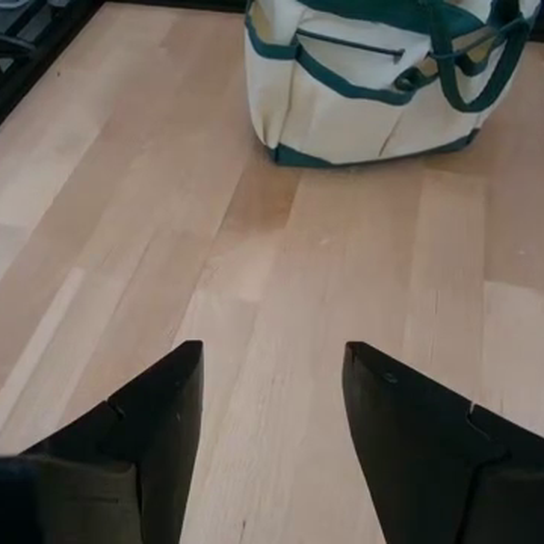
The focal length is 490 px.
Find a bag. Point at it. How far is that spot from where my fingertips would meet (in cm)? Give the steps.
Where the fingertips would meet: pixel (271, 362), depth ≈ 11.0 cm
Bag: pixel (378, 74), depth ≈ 30.9 cm
Ahead = object depth - fingertip depth = 30.9 - 11.0 = 19.9 cm
Right of the fingertips ≈ 8.7 cm
Down from the fingertips ≈ -14.8 cm
Distance = √(ahead² + right² + down²) = √(19.9² + 8.7² + (-14.8)²) = 26.3 cm
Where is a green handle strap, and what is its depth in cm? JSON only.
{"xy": [516, 30], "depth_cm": 30.0}
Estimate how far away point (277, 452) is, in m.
0.274
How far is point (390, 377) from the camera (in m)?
0.085
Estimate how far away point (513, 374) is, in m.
0.291
